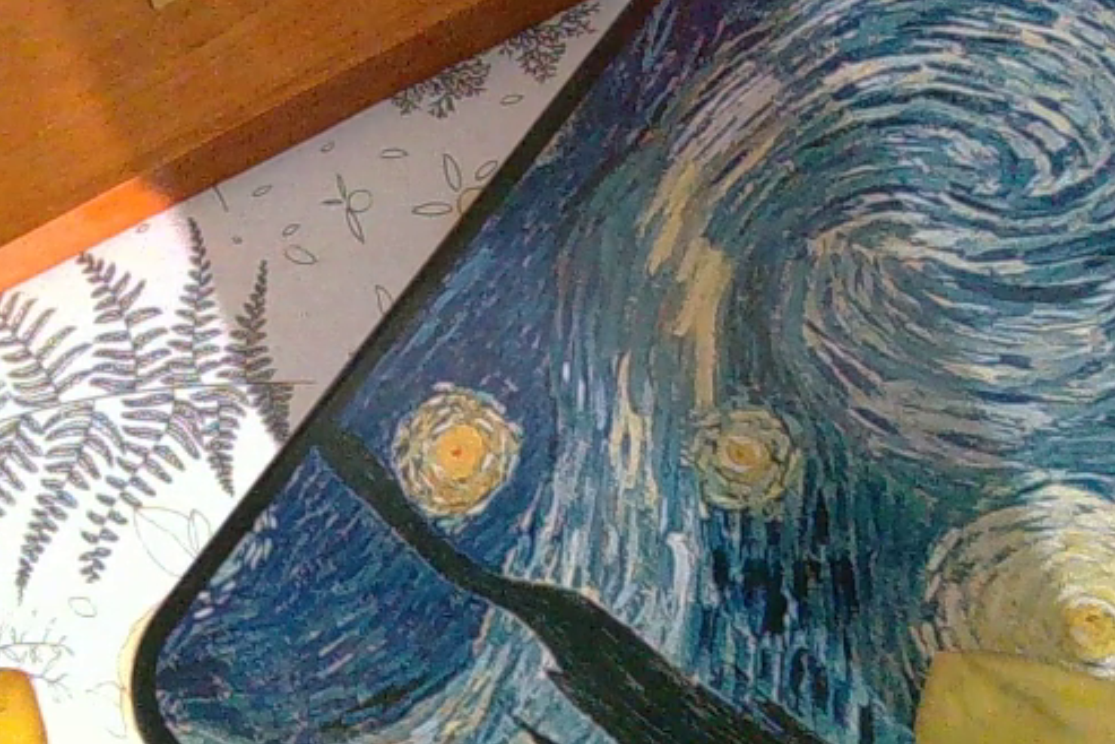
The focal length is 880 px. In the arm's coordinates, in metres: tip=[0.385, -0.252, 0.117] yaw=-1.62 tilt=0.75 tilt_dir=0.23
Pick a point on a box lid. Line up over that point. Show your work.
Box lid: at (794, 295)
Going straight down, the gripper lands at: (508, 695)
Gap right in the picture ≈ 0.038 m
Gap up in the picture ≈ 0.047 m
Picture right, in the arm's axes = (cos(yaw), sin(yaw)) = (cos(-1.62), sin(-1.62)) = (-0.049, -0.999)
Picture up, in the arm's axes = (-sin(yaw), cos(yaw)) = (0.999, -0.049)
Move = gap right × picture right + gap up × picture up = 0.038 × (-0.049, -0.999) + 0.047 × (0.999, -0.049) = (0.045, -0.040) m
New position = tip + move = (0.385, -0.252) + (0.045, -0.040) = (0.430, -0.292) m
Distance to move = √(0.045² + (-0.040)²) = 0.060 m
Lined up to begin with (within 0.02 m)? 0.060 ≥ 0.02, so no
